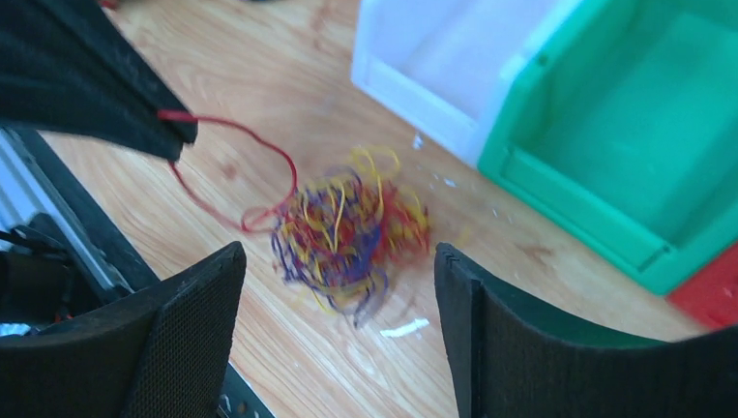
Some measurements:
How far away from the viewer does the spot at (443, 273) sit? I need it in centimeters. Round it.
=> 14 centimeters or so.
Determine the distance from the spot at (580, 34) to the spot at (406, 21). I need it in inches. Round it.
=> Straight line: 5 inches.
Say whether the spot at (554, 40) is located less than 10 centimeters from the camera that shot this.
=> no
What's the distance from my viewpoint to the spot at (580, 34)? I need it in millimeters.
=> Roughly 219 millimeters from the viewpoint.
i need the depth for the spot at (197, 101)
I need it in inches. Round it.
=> It's about 16 inches away.
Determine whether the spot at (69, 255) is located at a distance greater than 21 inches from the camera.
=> no
